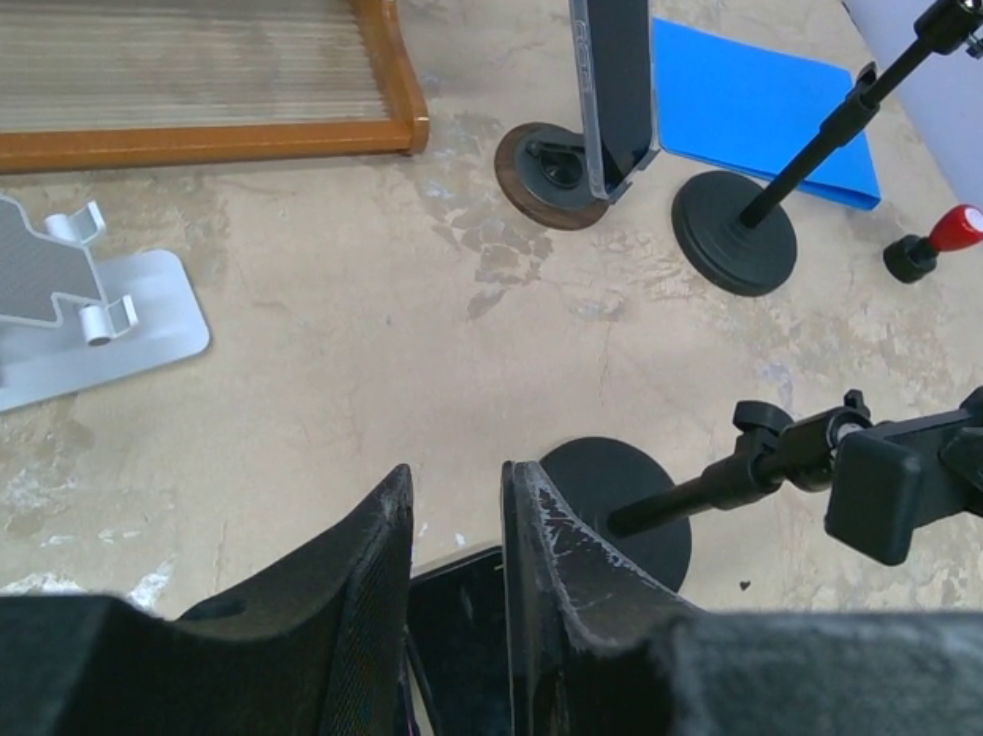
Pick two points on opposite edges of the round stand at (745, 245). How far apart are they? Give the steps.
Real size ≈ 10.8 cm
Edge pixels: (685, 185), (782, 282)
Size in the image = sqrt((782 - 685)^2 + (282 - 185)^2) = 137 px
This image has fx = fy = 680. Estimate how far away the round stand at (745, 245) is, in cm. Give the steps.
Distance = focal length * real size / size in the image = 680 * 10.8 / 137 = 53.6 cm
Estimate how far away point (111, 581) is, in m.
0.314
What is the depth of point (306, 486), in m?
0.362
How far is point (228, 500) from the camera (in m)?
0.345
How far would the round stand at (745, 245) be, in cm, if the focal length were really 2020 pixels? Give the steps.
Distance = focal length * real size / size in the image = 2020 * 10.8 / 137 = 159.2 cm
